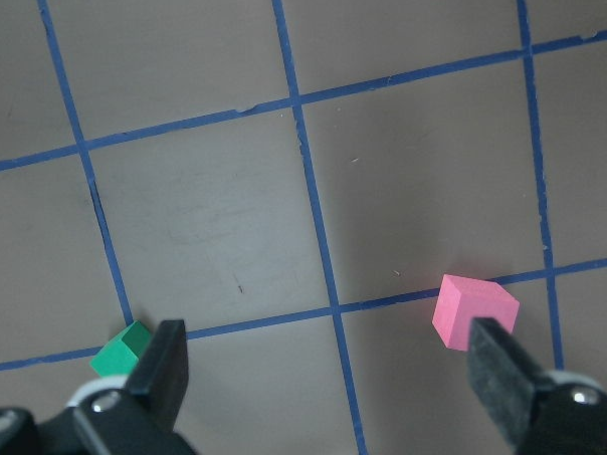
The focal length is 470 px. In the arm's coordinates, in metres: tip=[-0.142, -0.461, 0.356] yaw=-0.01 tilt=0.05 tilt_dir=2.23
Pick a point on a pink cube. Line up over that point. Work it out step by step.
Pink cube: pixel (464, 299)
Going straight down, the gripper lands at: (321, 192)
Error right in the image ≈ 0.138 m
Error up in the image ≈ -0.099 m
Image right, in the arm's axes = (cos(yaw), sin(yaw)) = (cos(-0.01), sin(-0.01)) = (1.000, -0.010)
Image up, in the arm's axes = (-sin(yaw), cos(yaw)) = (0.010, 1.000)
Move = error right × image right + error up × image up = 0.138 × (1.000, -0.010) + (-0.099) × (0.010, 1.000) = (0.137, -0.100) m
New position = tip + move = (-0.142, -0.461) + (0.137, -0.100) = (-0.005, -0.561) m
Length of the move = √(0.137² + (-0.100)²) = 0.170 m
Lined up before the move (within 0.02 m)? 0.170 ≥ 0.02, so no
